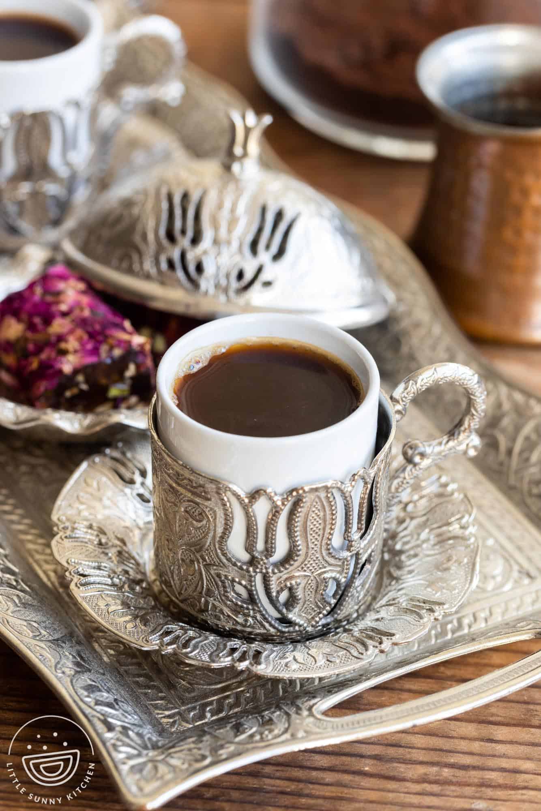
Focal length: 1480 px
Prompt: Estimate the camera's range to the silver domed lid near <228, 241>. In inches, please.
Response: about 18.8 inches

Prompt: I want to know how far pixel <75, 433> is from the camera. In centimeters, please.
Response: about 43.3 centimeters

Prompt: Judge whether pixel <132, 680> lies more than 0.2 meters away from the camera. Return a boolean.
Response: true

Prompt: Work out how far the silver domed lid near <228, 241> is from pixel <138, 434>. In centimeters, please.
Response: about 7.5 centimeters

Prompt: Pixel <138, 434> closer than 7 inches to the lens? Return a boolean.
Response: false

